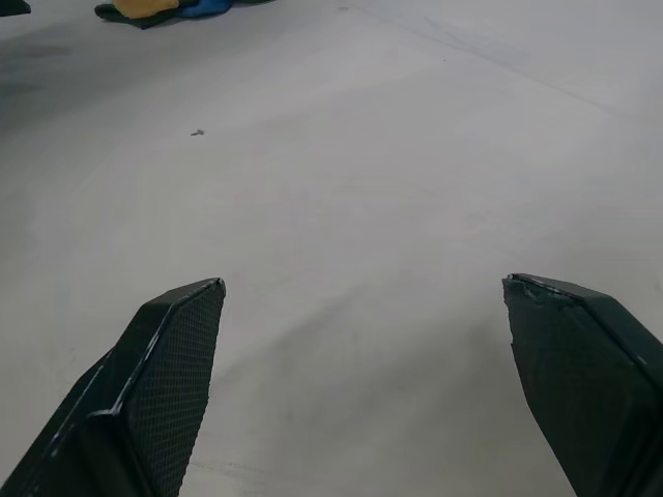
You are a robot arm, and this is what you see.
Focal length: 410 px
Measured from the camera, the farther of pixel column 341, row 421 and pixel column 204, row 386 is pixel column 341, row 421.
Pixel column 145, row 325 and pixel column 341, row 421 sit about 80 mm from each other.
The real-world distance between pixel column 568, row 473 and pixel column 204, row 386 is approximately 71 mm.
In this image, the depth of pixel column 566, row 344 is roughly 72 mm.
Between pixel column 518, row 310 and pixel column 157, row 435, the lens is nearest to pixel column 157, row 435.
